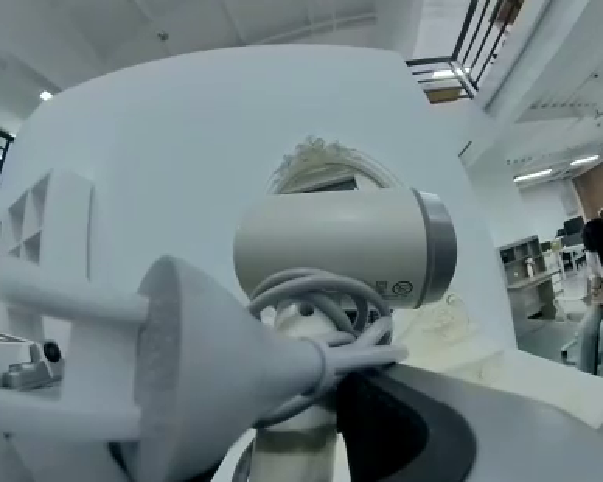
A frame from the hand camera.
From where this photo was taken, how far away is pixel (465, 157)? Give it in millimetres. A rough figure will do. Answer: Approx. 3024 mm.
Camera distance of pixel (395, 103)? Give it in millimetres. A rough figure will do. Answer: Approx. 787 mm.
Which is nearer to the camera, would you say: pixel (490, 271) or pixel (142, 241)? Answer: Pixel (490, 271).
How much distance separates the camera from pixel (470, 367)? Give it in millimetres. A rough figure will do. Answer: Approx. 471 mm.
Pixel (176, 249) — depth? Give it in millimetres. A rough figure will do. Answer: Approx. 847 mm.
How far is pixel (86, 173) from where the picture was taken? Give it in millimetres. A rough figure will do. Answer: Approx. 1045 mm.
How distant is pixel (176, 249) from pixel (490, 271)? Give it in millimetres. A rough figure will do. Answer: Approx. 1109 mm.
